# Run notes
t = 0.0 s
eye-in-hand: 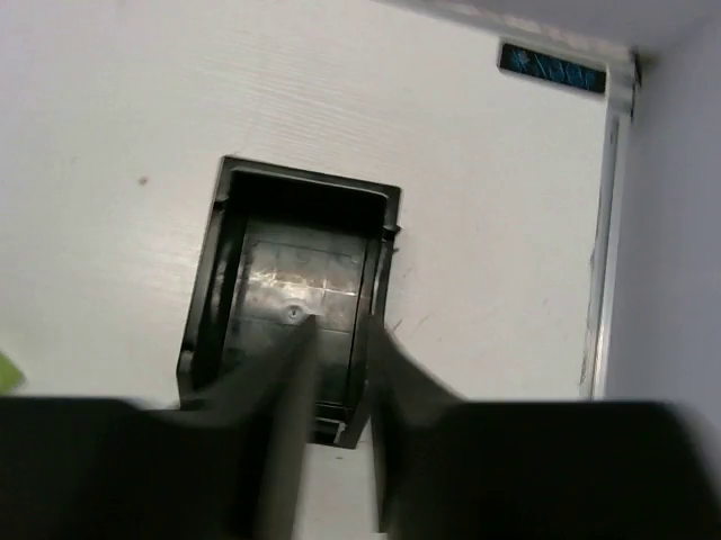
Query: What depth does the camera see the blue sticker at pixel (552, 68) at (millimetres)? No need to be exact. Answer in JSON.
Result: {"value_mm": 426}
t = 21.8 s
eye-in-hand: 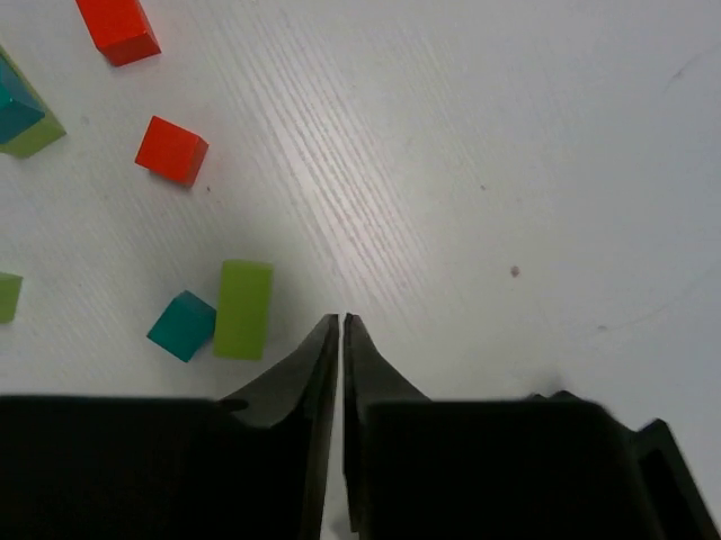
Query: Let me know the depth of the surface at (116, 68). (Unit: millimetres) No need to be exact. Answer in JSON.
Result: {"value_mm": 227}
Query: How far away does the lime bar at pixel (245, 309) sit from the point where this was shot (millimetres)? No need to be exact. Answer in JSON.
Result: {"value_mm": 227}
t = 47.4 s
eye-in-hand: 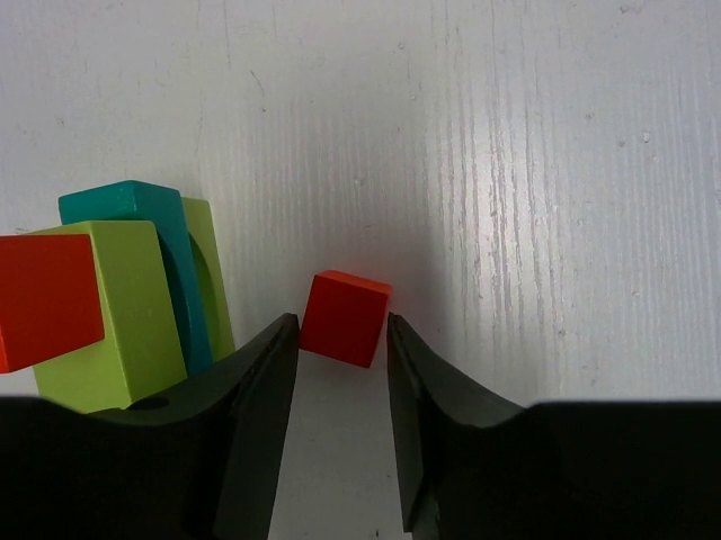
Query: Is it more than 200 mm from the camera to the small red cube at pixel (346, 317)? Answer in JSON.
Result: {"value": false}
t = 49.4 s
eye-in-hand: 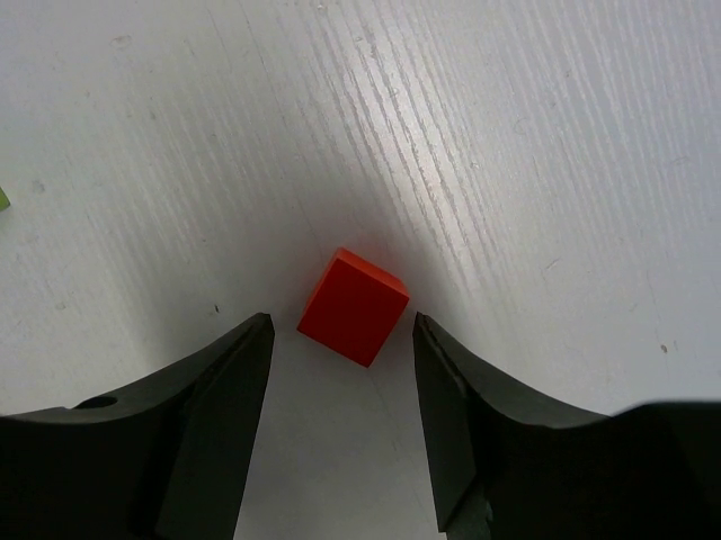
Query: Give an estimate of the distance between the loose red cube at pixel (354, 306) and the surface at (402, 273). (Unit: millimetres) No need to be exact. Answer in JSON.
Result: {"value_mm": 28}
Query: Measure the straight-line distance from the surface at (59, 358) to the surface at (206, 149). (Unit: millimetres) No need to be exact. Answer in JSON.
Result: {"value_mm": 92}
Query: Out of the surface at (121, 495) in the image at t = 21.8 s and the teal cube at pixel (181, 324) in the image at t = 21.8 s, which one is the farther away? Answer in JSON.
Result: {"value": "teal cube at pixel (181, 324) in the image at t = 21.8 s"}
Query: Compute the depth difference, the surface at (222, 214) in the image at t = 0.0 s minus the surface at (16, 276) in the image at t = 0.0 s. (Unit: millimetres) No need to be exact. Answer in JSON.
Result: {"value_mm": -59}
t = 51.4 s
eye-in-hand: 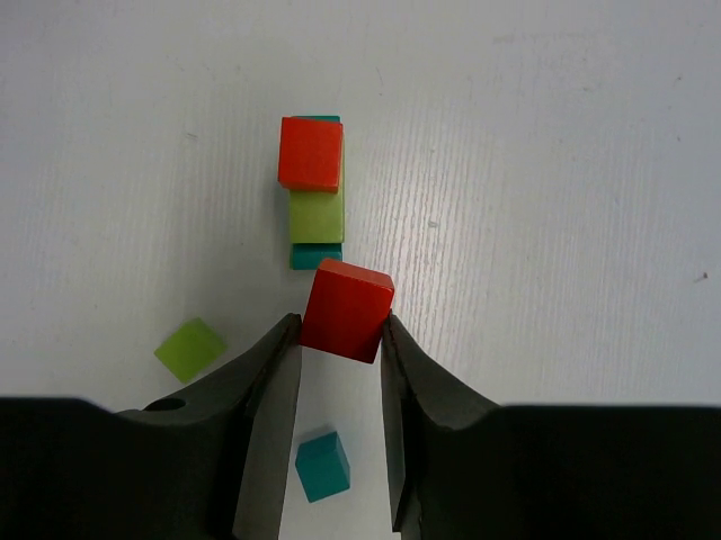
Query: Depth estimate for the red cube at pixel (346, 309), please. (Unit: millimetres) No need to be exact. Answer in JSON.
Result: {"value_mm": 136}
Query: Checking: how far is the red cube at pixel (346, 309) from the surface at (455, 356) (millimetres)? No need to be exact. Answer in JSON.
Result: {"value_mm": 157}
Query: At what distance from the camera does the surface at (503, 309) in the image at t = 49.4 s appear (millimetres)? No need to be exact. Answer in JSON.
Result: {"value_mm": 152}
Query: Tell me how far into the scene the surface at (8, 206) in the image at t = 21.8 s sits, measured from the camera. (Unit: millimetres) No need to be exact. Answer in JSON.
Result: {"value_mm": 228}
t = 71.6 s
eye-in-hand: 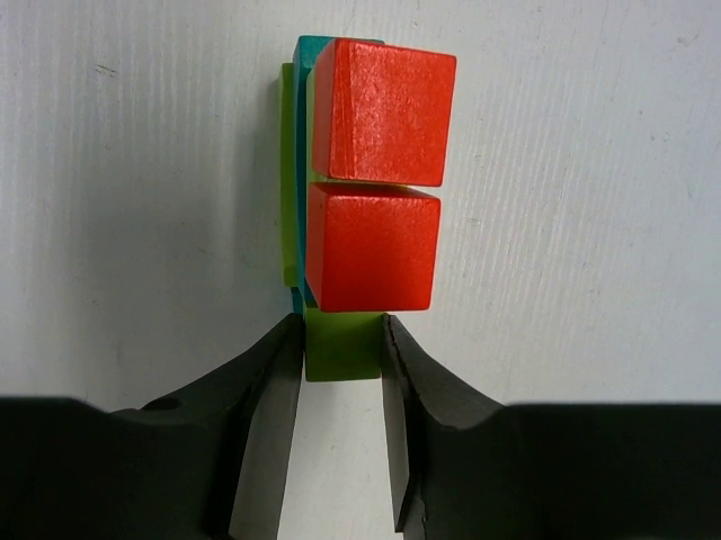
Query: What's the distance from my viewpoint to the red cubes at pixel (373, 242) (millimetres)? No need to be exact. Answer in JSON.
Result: {"value_mm": 89}
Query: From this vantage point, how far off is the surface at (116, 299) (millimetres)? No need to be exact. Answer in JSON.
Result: {"value_mm": 168}
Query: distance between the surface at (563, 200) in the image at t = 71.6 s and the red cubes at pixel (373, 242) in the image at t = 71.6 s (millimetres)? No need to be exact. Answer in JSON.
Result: {"value_mm": 147}
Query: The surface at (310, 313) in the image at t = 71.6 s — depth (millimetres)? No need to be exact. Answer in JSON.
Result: {"value_mm": 133}
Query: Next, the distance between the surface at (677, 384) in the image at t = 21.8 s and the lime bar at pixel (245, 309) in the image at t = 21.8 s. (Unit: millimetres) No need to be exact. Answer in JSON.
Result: {"value_mm": 291}
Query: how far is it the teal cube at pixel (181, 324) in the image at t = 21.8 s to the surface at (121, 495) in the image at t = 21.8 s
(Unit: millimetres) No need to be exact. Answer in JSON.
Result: {"value_mm": 207}
